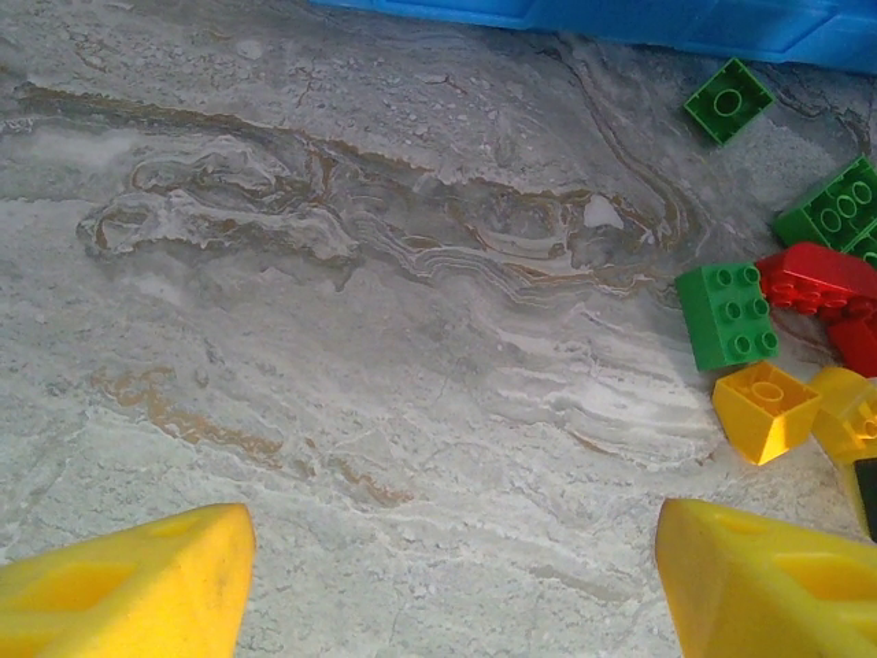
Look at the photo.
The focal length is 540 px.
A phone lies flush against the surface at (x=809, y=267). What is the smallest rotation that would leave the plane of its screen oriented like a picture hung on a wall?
88 deg
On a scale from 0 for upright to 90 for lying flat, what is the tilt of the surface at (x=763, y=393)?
44 deg
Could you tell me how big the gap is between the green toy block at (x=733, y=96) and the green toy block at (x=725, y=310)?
74 mm
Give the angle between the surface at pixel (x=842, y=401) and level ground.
61 deg
